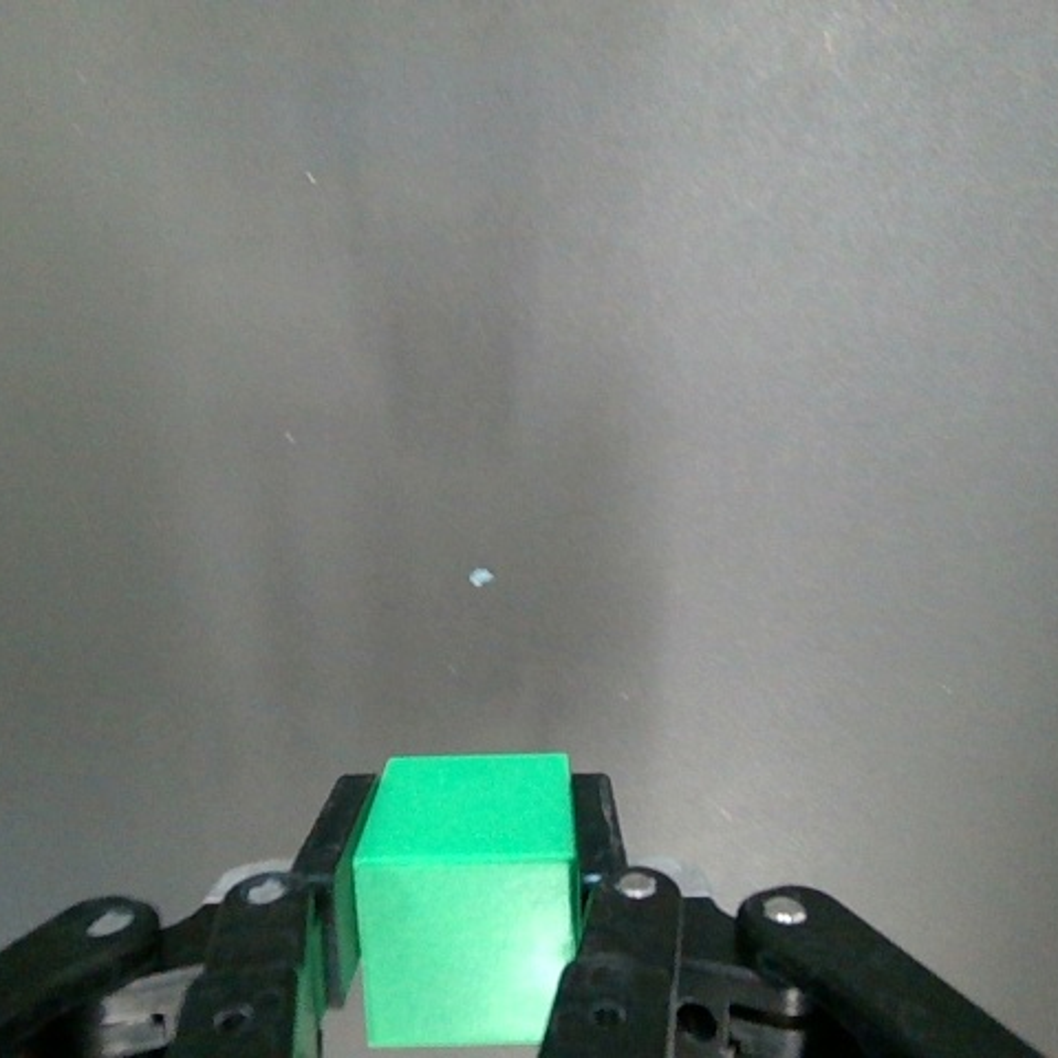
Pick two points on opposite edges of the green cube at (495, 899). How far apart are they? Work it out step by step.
Physical size ~ 3.3 cm
Edges: (354, 903), (575, 897)
Size in pixels = sqrt((575 - 354)**2 + (903 - 897)**2) = 221 px
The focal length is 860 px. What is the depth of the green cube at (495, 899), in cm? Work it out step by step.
Depth = focal length * physical size / size in pixels = 860 * 3.3 / 221 = 12.8 cm
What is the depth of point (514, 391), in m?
0.250
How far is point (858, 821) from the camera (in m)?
0.273
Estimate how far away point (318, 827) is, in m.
0.139
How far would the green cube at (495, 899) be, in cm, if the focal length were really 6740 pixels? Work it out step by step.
Depth = focal length * physical size / size in pixels = 6740 * 3.3 / 221 = 100.6 cm
